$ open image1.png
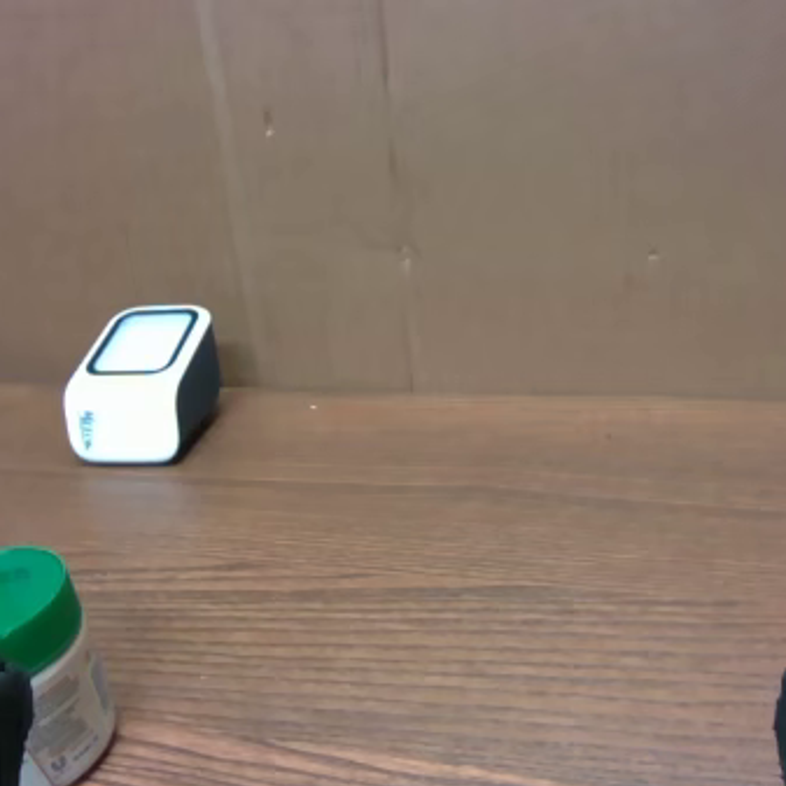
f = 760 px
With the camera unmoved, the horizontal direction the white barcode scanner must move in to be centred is right.
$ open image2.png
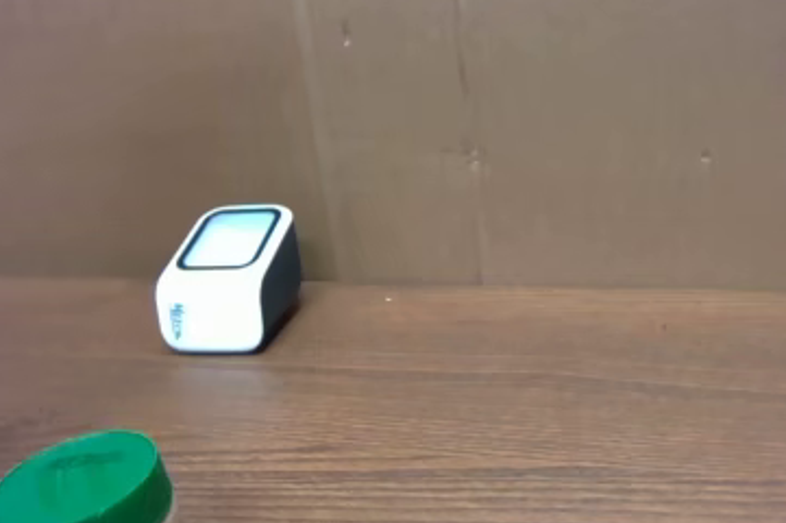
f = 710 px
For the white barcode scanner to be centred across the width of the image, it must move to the right.
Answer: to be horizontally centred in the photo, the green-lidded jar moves right.
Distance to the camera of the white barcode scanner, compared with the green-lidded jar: farther.
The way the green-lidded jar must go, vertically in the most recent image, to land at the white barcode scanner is up.
